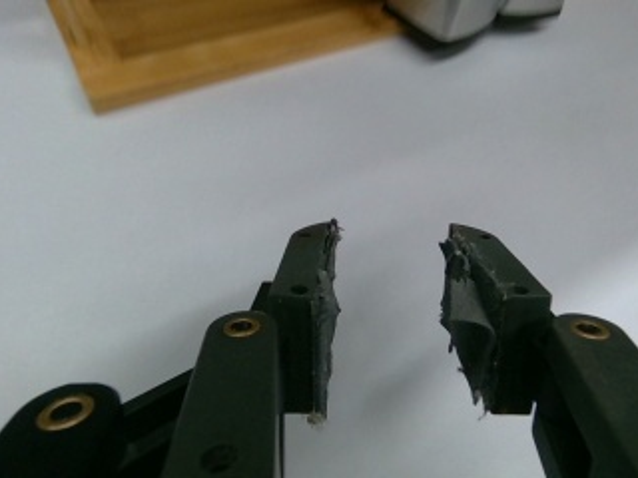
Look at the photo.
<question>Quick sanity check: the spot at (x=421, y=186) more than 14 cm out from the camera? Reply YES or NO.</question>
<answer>YES</answer>
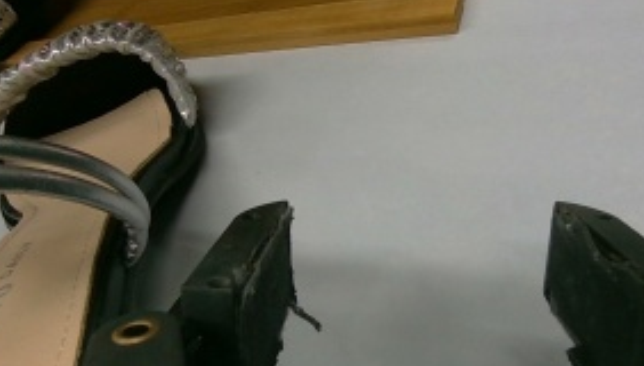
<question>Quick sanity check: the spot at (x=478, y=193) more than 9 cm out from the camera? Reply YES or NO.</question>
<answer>YES</answer>
